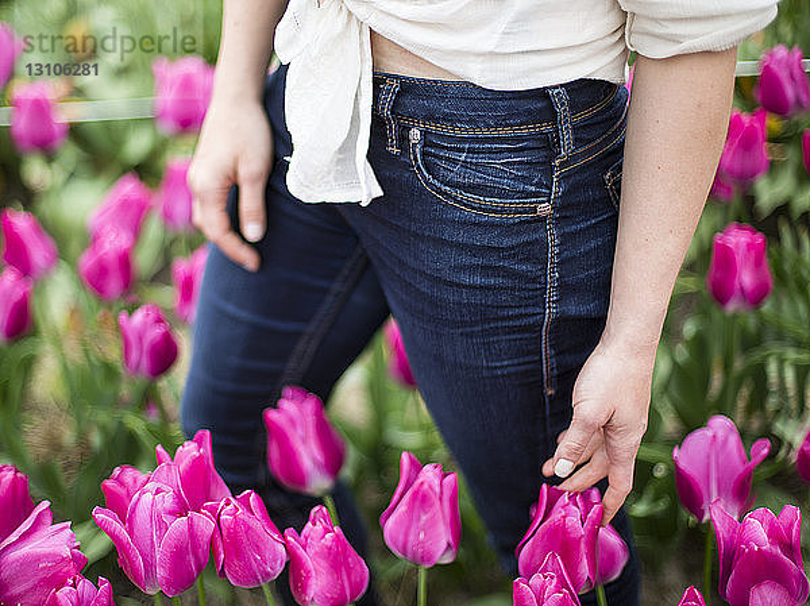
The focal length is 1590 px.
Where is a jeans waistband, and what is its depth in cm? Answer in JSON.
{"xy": [486, 104], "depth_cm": 116.0}
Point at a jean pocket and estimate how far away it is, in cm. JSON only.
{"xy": [485, 172], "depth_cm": 117.6}
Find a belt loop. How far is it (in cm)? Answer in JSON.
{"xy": [388, 115], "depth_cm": 118.9}
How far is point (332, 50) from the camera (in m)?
1.205
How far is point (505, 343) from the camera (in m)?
1.233
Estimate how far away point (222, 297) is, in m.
1.408
